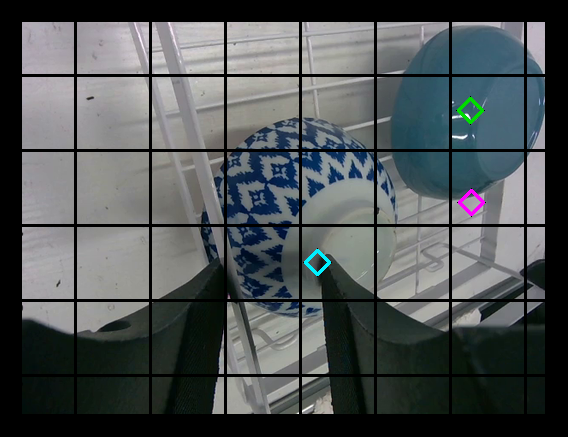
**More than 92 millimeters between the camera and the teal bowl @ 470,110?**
Yep

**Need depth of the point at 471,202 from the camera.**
361 millimeters

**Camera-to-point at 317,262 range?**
148 millimeters

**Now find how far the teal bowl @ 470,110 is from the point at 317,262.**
128 millimeters

